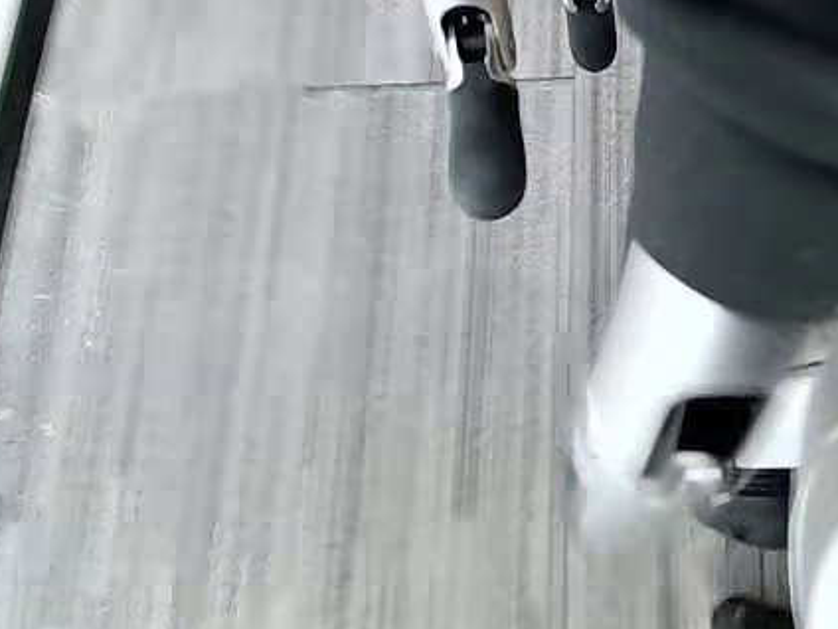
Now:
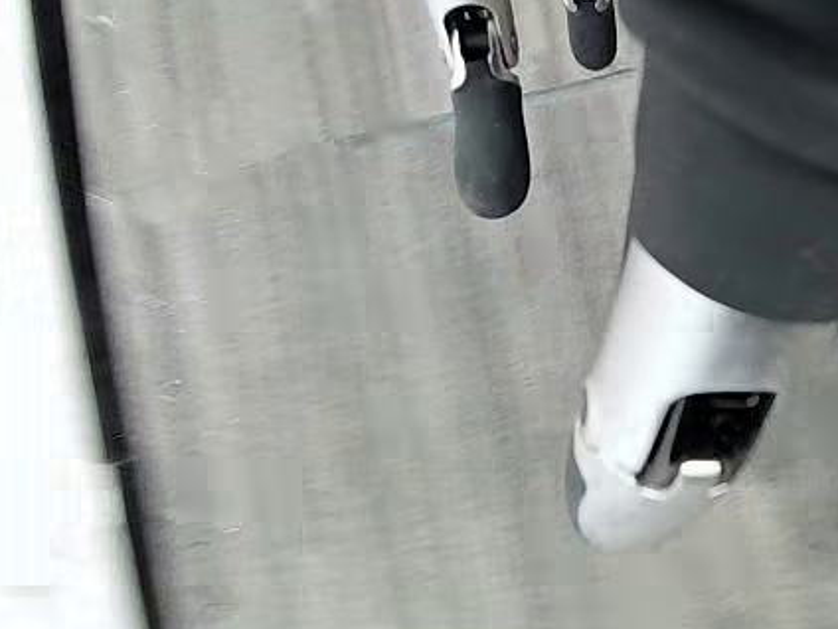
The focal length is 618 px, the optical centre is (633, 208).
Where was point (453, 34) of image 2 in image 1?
on the gripper
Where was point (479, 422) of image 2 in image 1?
[352, 373]
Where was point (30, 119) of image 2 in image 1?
[7, 10]
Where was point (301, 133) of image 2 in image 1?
[260, 76]
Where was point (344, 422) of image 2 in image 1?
[218, 353]
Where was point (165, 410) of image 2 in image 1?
[40, 312]
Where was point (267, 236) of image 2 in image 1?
[198, 162]
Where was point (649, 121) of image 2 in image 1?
on the gripper
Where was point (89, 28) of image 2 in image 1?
out of view
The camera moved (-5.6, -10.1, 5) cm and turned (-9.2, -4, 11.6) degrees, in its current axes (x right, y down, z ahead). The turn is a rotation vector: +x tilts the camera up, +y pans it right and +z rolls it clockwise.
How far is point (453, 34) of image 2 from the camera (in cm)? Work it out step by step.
In image 1: it moves with the camera, so can't triangulate
Depth by eye ≈ 14.2 cm
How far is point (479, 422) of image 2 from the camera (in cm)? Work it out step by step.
In image 1: (352, 373)
Lens distortion: small
With the camera's turn undone = (352, 373) rotated by (9.2, 4, -11.6) degrees = (437, 313)
Parallax in y = 313 - 422 = -109 px
Pixels from centre = 313 - 208 = 105 px
Depth = (focal length × move down - pixels from centre × move ahead) / parallax = (618 × (-10.1) - 105 × 5) / (-109) = (-6241.8 - 525) / (-109) = -6766.8 / (-109) = 62.1 cm
